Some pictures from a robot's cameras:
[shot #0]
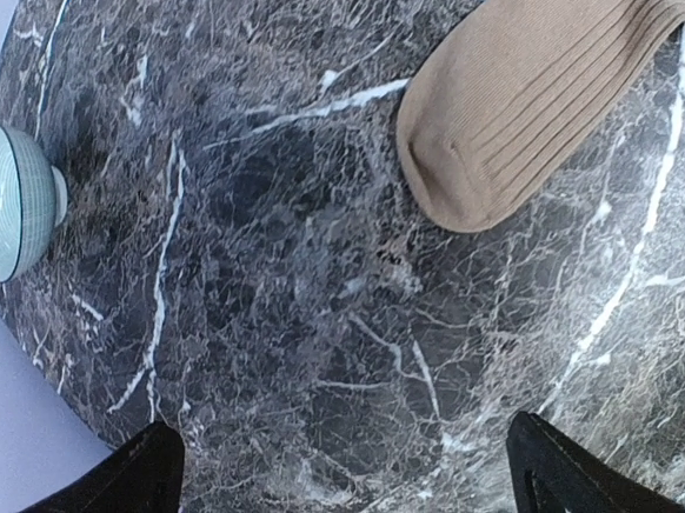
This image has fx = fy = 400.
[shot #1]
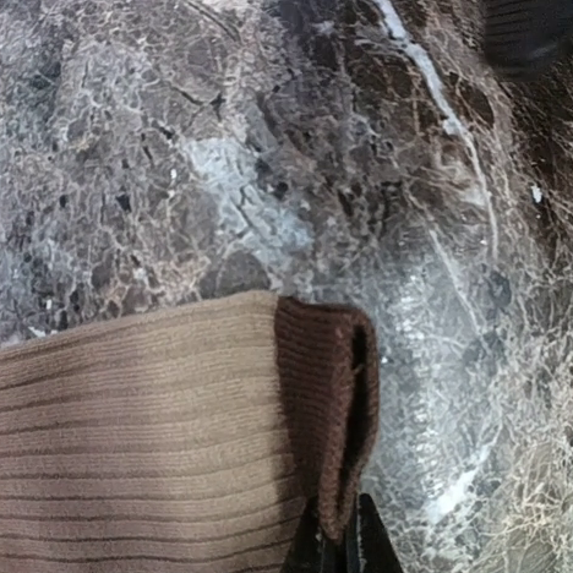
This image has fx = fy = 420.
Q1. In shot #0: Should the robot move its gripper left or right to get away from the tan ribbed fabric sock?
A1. left

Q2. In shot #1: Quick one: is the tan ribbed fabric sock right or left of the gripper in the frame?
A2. left

